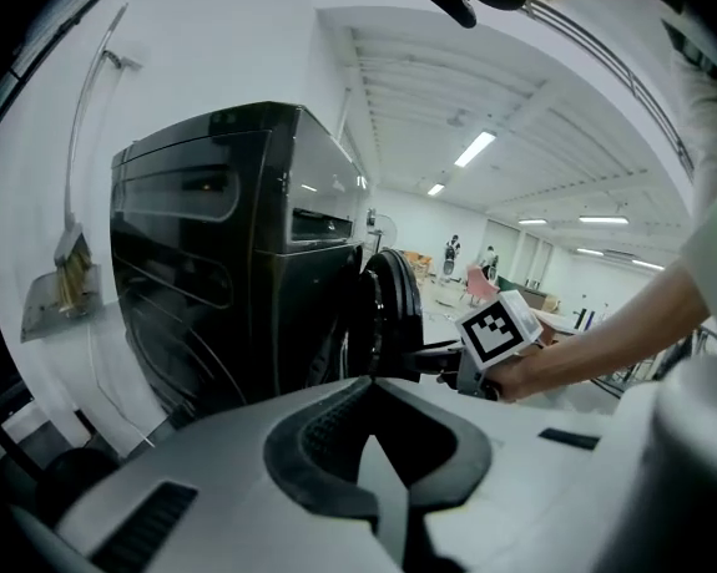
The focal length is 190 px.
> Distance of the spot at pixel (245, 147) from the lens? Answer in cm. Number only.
13.3
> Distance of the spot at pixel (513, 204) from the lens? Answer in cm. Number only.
413.2
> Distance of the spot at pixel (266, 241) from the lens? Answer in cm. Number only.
15.3
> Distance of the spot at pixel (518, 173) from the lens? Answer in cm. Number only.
268.2
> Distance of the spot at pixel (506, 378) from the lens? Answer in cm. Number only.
17.7
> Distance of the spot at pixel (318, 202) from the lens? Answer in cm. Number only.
20.2
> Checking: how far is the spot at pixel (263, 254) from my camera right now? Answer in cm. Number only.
15.8
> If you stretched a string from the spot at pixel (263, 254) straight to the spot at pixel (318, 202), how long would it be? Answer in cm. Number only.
8.9
